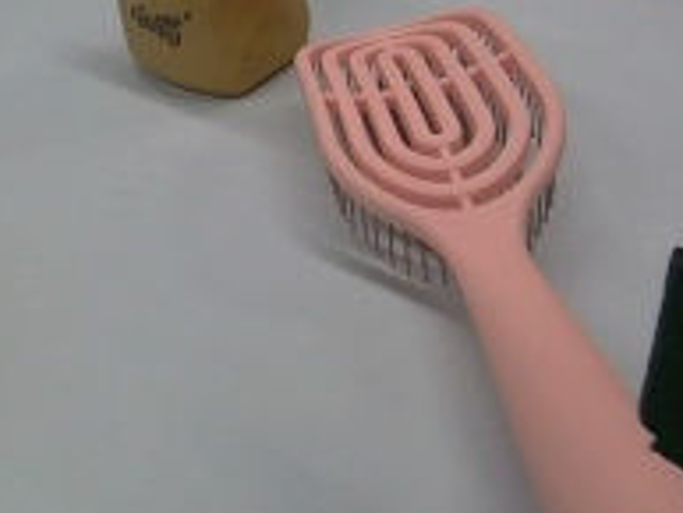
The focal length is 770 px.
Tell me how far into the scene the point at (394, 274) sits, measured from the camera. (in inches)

9.5 in.

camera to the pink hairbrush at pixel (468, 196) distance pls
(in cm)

22.7 cm.

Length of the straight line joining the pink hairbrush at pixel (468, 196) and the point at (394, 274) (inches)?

1.3 in.

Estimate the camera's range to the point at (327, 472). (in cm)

19.2 cm.

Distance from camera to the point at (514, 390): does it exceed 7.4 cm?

Yep.

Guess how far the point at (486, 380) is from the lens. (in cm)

21.2 cm.

